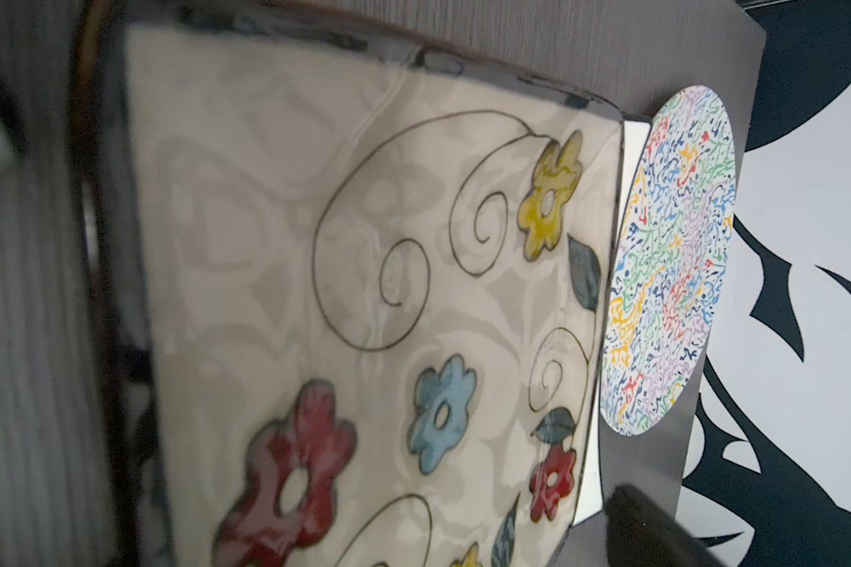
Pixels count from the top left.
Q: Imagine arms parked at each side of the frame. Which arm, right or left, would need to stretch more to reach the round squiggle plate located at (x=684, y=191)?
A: left
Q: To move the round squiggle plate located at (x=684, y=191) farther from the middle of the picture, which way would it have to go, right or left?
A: right
